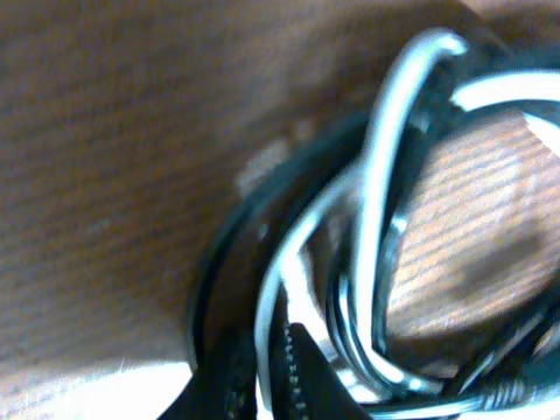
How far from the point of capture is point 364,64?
8.0 cm

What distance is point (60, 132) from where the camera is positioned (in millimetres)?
66

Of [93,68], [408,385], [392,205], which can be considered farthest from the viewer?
[408,385]

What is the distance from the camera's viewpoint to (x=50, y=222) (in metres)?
0.071

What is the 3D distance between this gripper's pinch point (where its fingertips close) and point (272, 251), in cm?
2.5

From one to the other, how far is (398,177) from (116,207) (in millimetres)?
63

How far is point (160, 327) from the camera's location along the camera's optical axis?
0.087 m

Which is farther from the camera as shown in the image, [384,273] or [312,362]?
[384,273]

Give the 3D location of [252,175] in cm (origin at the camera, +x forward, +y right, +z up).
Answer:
(8.1, -0.6, 0.7)

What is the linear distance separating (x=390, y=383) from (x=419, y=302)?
25mm

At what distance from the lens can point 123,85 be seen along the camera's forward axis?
6.7 centimetres

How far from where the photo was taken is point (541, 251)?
0.394 ft

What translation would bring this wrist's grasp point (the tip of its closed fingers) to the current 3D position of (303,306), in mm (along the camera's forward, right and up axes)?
(2, 11, 9)

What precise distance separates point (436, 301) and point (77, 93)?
106 millimetres

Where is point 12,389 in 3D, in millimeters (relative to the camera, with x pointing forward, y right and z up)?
(81, -59, -40)

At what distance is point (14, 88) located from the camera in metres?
0.062

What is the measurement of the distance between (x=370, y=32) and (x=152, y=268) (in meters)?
0.068

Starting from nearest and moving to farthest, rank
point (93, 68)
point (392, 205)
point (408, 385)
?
point (93, 68) < point (392, 205) < point (408, 385)

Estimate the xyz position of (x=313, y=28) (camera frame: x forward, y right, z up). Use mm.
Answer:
(74, 6, 36)

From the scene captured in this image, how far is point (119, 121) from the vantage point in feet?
0.226

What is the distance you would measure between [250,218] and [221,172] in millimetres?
13

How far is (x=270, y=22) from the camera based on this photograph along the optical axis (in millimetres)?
71

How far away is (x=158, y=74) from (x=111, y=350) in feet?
0.203

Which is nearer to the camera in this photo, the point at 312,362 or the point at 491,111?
the point at 312,362

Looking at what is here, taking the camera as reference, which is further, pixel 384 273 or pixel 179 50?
pixel 384 273

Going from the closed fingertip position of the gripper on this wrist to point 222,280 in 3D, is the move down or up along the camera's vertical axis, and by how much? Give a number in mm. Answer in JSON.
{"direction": "up", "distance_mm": 17}

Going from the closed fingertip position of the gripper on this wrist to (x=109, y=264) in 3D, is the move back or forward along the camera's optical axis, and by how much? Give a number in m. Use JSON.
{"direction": "back", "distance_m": 0.017}
